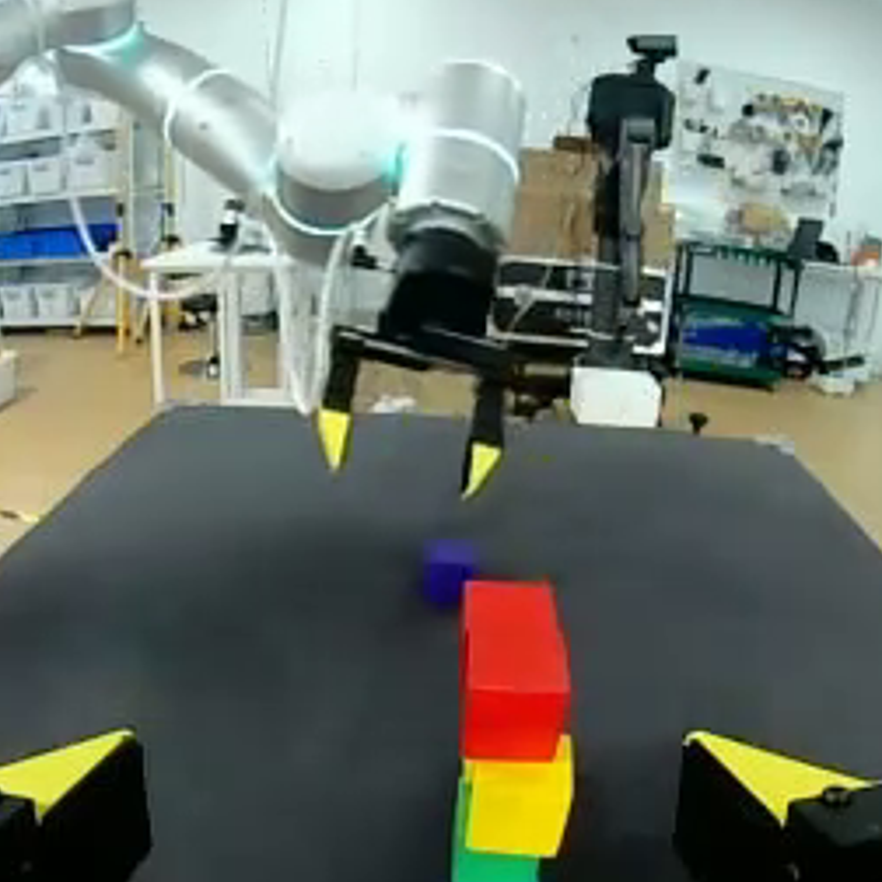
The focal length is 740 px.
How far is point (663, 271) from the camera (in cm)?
379.0
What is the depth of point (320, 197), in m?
0.582
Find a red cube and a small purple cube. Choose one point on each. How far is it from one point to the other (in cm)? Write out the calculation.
Red cube: pixel (512, 642), depth ≈ 22.7 cm
Small purple cube: pixel (453, 561), depth ≈ 45.3 cm
Difference in the image plane ≈ 1.4 cm
Depth difference = 45.3 - 22.7 = 22.6 cm
Straight-line distance = sqrt(difference in the image plane^2 + depth difference^2) = sqrt(1.4^2 + 22.6^2) = 22.6 cm
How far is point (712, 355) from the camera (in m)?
3.991
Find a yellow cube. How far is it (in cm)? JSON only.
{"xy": [523, 799], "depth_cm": 20.8}
